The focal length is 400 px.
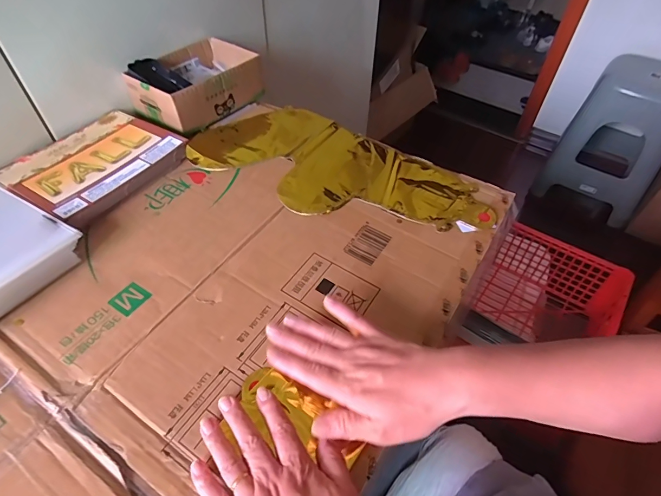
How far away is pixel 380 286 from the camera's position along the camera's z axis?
1.456 feet

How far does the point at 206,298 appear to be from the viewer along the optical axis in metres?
0.42

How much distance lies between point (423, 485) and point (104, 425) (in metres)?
0.36

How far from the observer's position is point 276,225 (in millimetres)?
493

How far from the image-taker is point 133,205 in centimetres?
52.3

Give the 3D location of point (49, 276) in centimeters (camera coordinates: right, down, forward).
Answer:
(-31.0, 3.1, 43.5)

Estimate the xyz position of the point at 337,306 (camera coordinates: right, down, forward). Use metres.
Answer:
(0.006, 0.056, 0.374)

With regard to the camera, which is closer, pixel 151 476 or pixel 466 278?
pixel 151 476

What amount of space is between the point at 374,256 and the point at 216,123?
37.4 centimetres

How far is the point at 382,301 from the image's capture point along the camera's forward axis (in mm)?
431

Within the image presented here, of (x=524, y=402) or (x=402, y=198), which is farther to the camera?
(x=402, y=198)

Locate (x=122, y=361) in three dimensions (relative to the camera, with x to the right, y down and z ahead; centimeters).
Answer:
(-19.7, 10.7, 37.4)

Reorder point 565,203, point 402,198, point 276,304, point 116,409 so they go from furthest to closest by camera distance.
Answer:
1. point 565,203
2. point 402,198
3. point 276,304
4. point 116,409

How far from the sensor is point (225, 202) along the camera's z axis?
0.53 meters

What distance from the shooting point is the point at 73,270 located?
0.45m

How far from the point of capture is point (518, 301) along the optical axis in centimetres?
91.8

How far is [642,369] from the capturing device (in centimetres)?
29.5

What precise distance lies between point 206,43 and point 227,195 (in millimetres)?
361

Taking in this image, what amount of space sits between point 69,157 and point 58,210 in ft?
0.39

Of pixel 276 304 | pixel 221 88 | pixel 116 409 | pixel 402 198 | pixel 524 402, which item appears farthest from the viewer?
pixel 221 88

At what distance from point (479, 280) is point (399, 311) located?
594mm

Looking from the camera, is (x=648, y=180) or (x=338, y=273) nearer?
(x=338, y=273)

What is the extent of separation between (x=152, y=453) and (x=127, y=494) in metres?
0.03
